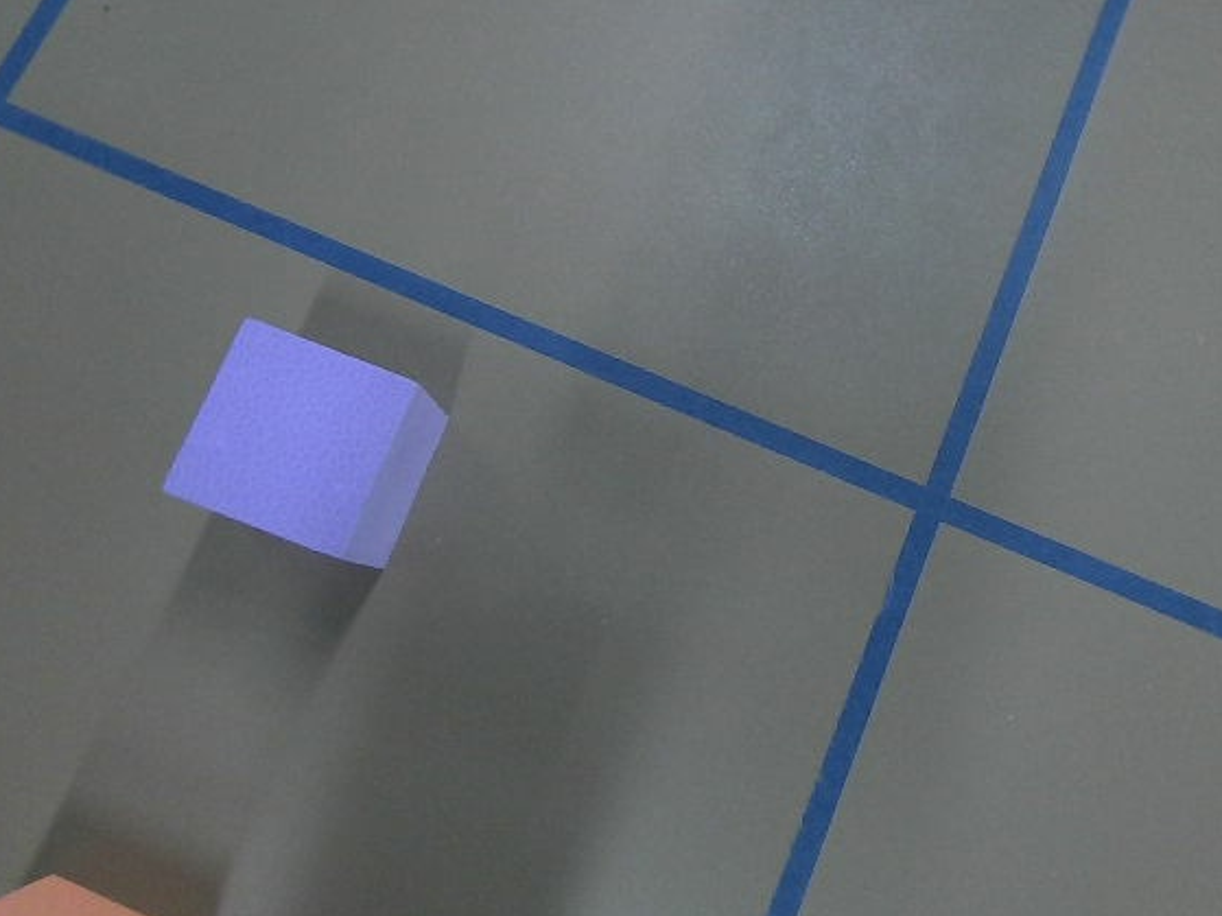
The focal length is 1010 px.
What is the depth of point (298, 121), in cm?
40.4
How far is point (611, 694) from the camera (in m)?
0.366
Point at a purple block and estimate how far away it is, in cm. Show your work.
Position in the image: (309, 447)
Opposite edges: (273, 533), (345, 354)
Span in the image = √((345 − 273)² + (533 − 354)²) = 193 px
Real span ≈ 6.0 cm
Distance = focal length × real span / span in the image = 1010 × 6.0 / 193 = 31.4 cm
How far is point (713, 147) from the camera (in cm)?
41.1
